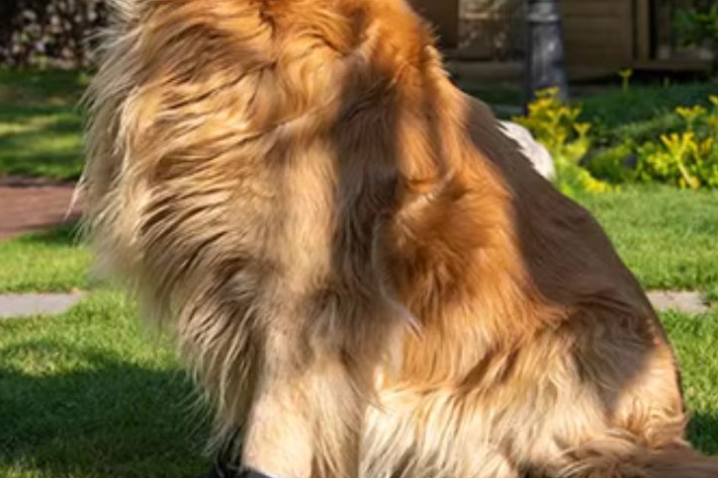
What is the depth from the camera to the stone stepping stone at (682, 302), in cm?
585.2
